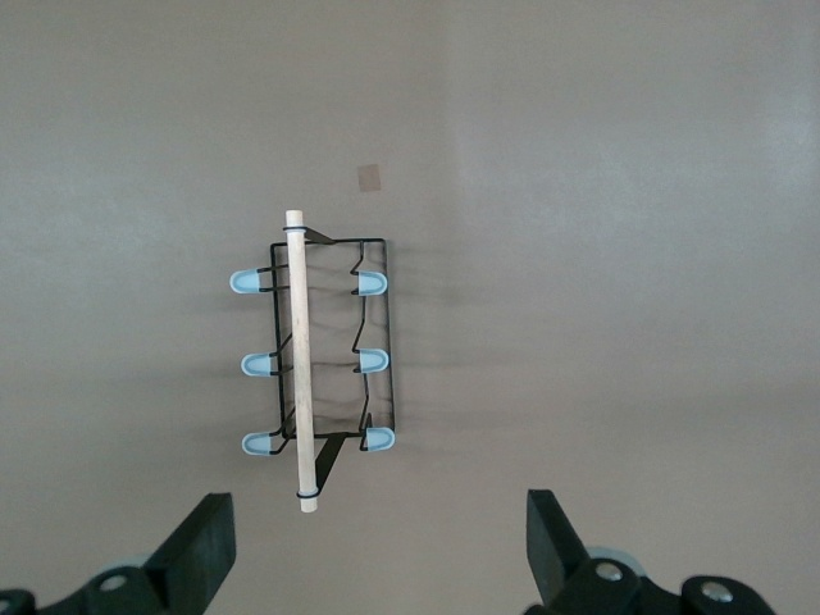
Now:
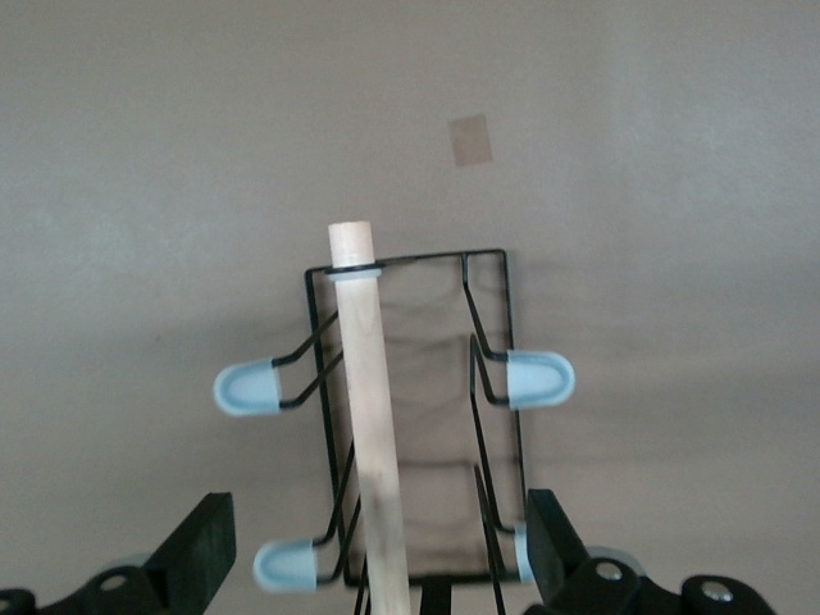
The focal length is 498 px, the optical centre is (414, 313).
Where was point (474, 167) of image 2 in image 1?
[370, 192]
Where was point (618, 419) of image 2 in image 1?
[446, 341]
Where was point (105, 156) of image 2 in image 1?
[153, 170]
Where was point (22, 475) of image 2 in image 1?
[78, 365]
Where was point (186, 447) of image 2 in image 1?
[188, 350]
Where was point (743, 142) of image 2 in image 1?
[515, 190]
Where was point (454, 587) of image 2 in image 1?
[346, 439]
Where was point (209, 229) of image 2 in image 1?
[214, 218]
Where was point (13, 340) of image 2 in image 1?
[82, 278]
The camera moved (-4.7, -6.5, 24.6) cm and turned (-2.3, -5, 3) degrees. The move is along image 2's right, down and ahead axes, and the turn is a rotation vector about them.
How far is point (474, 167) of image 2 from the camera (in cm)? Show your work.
Same point in image 1: (370, 192)
Lens distortion: small
With the camera's turn undone = (370, 192) rotated by (2.3, 5, -3) degrees = (406, 173)
Shift in x = 406 - 474 = -68 px
Pixels from centre = 406 - 414 = -8 px
Depth = (focal length · move right - pixels from centre · move ahead) / shift = (498 · (-4.7) - (-8) · 24.6) / (-68) = (-2340.6 - (-196.8)) / (-68) = -2143.8 / (-68) = 31.5 cm
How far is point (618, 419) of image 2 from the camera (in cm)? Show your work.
Same point in image 1: (446, 341)
Lens distortion: small
With the camera's turn undone = (446, 341) rotated by (2.3, 5, -3) degrees = (491, 318)
Shift in x = 491 - 618 = -127 px
Pixels from centre = 491 - 414 = 77 px
Depth = (focal length · move right - pixels from centre · move ahead) / shift = (498 · (-4.7) - 77 · 24.6) / (-127) = (-2340.6 - 1894.2) / (-127) = -4234.8 / (-127) = 33.3 cm
